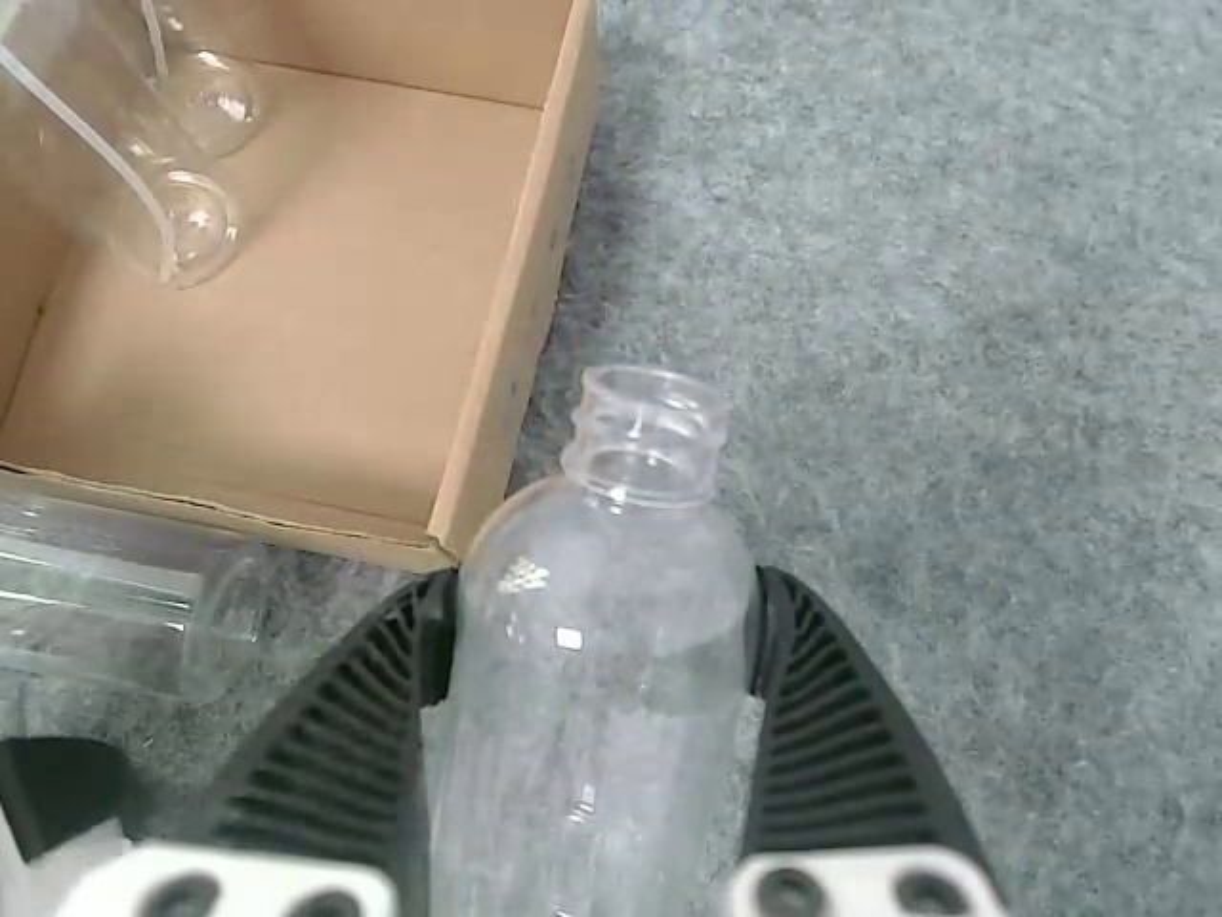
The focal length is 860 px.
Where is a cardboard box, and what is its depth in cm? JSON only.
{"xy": [325, 400], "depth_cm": 25.6}
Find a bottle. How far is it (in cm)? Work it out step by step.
Position in the image: (608, 583)
Edges: (459, 632), (745, 666)
Size in pixels = √((745 − 459)² + (666 − 632)²) = 288 px
True size ≈ 4.3 cm
Depth = focal length × true size / size in pixels = 860 × 4.3 / 288 = 12.8 cm
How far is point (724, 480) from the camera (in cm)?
25.1
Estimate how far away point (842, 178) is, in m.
0.282
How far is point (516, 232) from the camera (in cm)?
20.9
